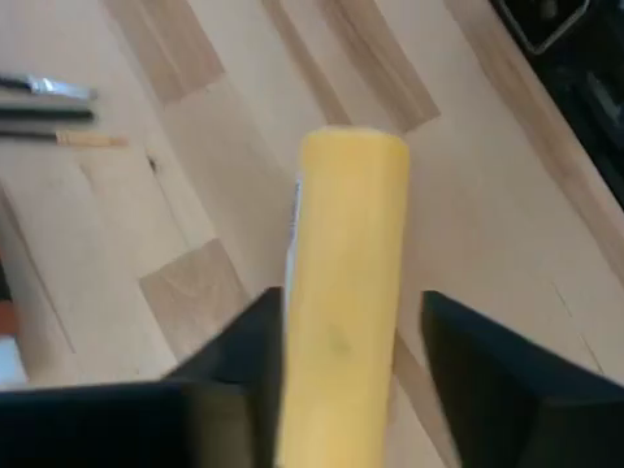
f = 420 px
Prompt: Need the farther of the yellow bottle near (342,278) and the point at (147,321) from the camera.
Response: The point at (147,321)

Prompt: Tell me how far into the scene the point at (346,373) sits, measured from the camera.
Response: Approx. 15.9 cm

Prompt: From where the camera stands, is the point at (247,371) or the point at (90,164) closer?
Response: The point at (247,371)

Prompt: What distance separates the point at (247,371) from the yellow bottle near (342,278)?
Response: Approx. 10.0 cm

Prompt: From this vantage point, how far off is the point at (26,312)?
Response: Approx. 21.4 cm

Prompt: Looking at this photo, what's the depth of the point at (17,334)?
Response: Approx. 20.2 cm

